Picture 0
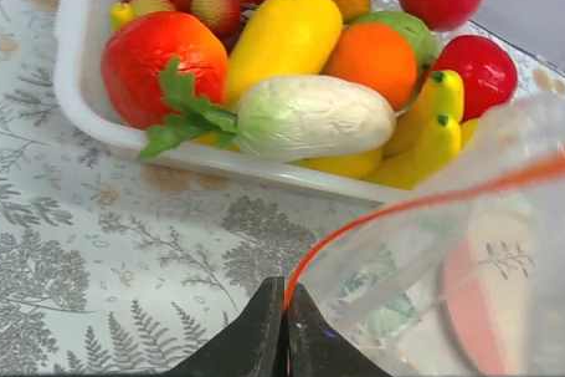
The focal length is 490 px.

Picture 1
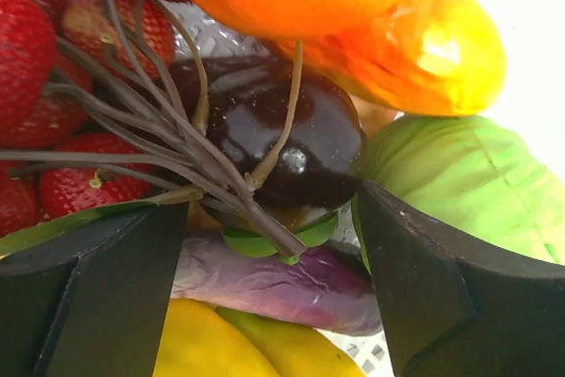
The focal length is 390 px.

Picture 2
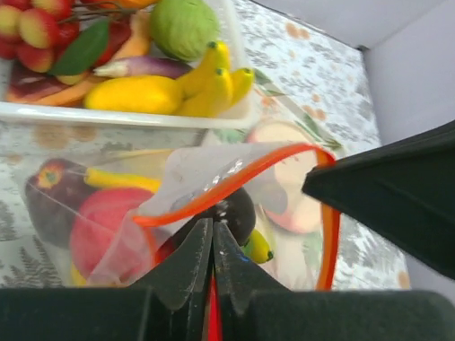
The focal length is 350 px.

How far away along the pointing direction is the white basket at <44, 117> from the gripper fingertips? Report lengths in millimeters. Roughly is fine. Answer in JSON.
{"result_mm": 180}
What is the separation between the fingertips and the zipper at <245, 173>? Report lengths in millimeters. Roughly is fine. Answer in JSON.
{"result_mm": 43}
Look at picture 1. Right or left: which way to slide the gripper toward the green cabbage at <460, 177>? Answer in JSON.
{"result": "right"}
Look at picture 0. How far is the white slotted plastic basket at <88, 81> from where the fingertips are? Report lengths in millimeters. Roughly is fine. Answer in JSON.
{"result_mm": 233}
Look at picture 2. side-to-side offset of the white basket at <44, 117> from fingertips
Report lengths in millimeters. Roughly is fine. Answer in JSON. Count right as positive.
{"right_mm": -162}
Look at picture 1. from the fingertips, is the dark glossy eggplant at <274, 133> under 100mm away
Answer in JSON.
{"result": true}
